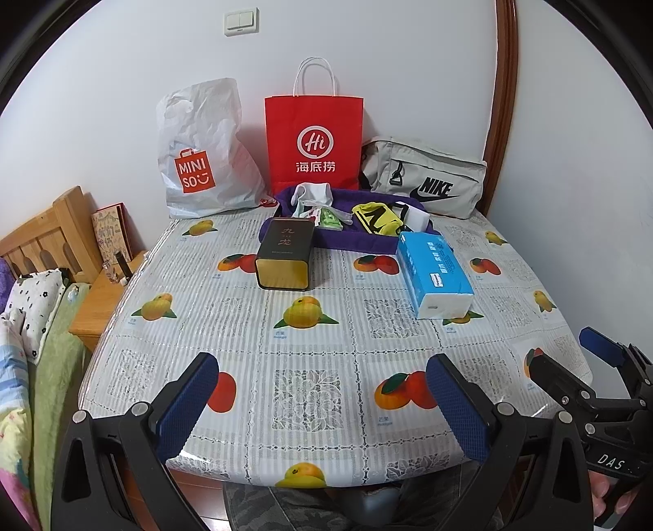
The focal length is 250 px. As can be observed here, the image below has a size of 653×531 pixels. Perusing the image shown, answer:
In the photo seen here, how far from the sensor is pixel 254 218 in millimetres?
557

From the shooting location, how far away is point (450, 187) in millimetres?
564

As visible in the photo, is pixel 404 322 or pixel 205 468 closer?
pixel 205 468

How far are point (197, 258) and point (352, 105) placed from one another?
48.3 cm

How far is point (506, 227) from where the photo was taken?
68.2 cm

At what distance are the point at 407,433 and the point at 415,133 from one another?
765mm

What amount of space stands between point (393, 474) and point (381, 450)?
3.3cm

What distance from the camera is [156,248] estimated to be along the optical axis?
47.3 centimetres

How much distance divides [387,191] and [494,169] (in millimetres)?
474

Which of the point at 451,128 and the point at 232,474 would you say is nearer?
the point at 232,474

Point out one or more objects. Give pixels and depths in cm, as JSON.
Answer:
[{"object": "purple tray", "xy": [359, 241], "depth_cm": 46.0}, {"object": "grey pouch", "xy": [424, 179], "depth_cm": 55.8}, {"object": "dark tin", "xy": [285, 253], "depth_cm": 36.1}, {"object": "red paper bag", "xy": [314, 143], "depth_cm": 53.2}, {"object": "table", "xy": [245, 326], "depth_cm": 33.5}, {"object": "blue tissue pack", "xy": [432, 273], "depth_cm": 34.4}]

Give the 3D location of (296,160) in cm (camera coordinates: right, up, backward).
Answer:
(-6.4, 30.1, -56.2)

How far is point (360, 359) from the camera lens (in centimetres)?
30.7

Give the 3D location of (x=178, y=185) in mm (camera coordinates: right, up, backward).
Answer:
(-338, 230, -487)

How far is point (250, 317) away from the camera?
0.351 metres

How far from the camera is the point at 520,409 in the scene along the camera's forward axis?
23.2 cm

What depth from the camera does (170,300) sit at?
36.6 cm

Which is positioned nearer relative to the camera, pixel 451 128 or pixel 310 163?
pixel 310 163
